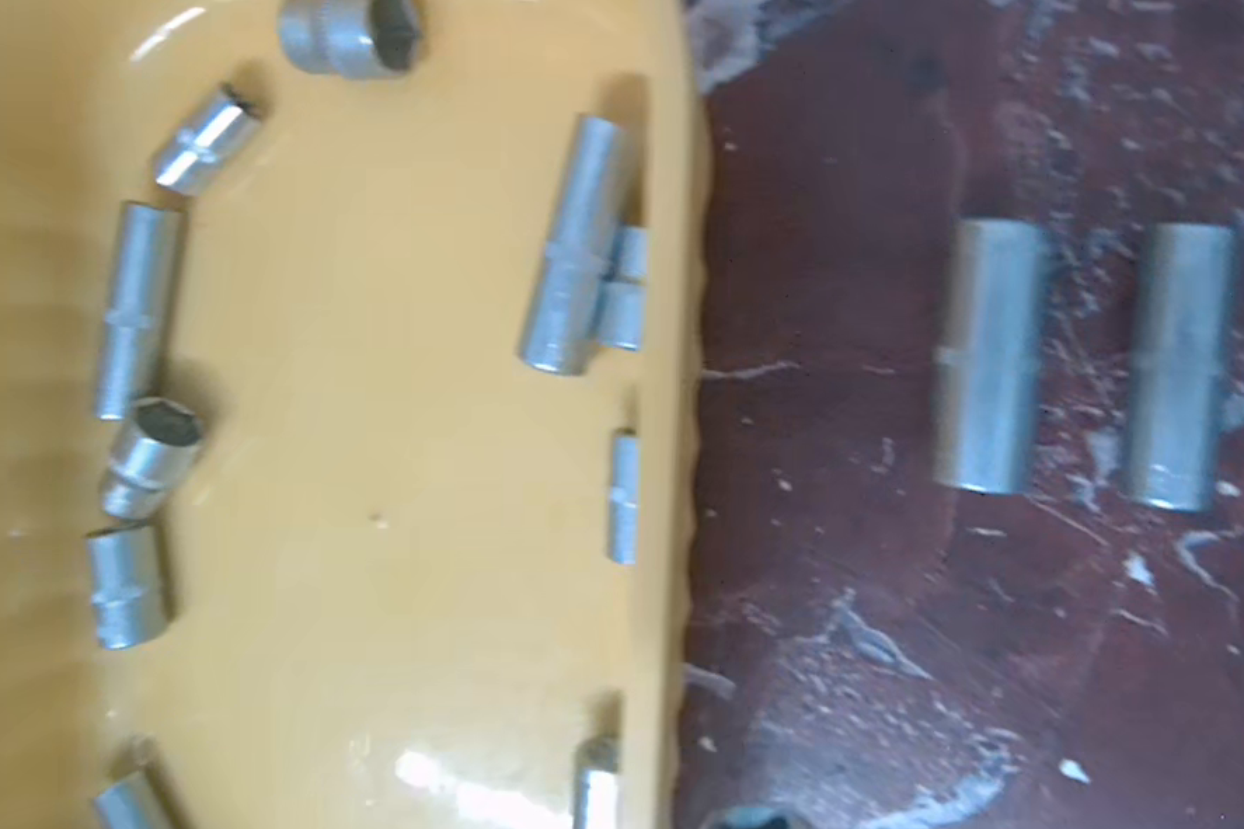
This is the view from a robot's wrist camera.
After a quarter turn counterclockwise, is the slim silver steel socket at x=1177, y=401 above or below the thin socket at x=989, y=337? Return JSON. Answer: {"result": "above"}
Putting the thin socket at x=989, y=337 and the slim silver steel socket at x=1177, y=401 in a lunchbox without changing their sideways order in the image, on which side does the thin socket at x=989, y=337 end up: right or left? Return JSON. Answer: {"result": "left"}
